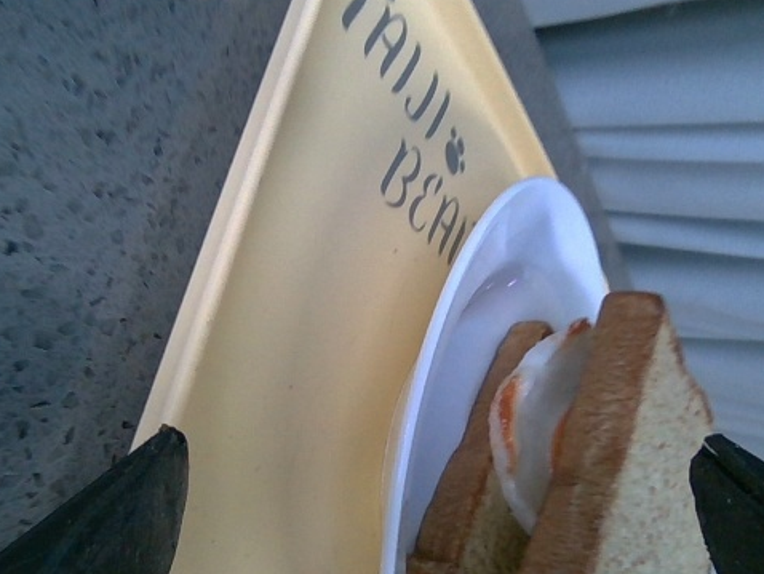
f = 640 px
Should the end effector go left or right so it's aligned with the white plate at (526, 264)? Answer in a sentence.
I'm going with right.
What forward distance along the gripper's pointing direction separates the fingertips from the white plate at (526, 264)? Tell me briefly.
About 14.0 centimetres, forward only.
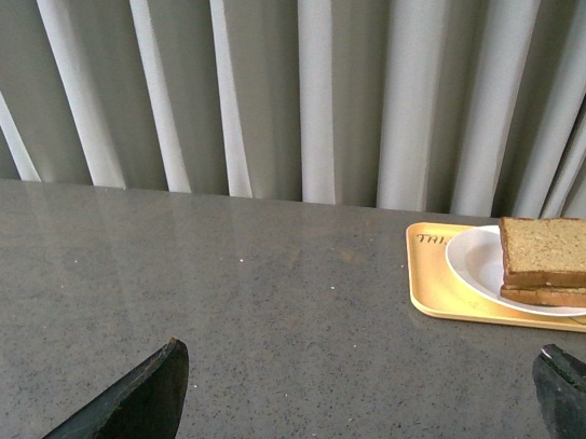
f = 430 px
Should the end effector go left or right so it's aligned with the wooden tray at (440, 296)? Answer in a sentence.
I'm going with right.
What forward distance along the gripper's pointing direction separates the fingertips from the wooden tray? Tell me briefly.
About 35.8 centimetres, forward only.
